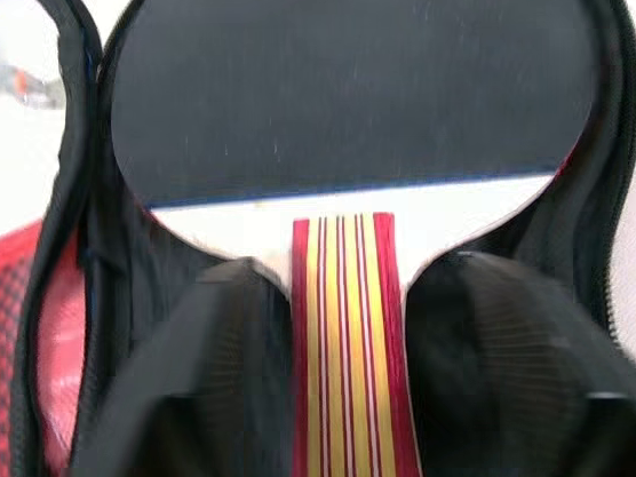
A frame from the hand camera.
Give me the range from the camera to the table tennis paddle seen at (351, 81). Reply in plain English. 0.144 meters, roughly.
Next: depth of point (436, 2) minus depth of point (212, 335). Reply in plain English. by 0.077 meters
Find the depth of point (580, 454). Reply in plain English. Approximately 0.066 meters.
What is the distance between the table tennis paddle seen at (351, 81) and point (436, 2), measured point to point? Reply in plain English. Roughly 0.041 meters in a straight line.
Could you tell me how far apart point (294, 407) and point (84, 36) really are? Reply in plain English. Around 0.163 meters, point to point.
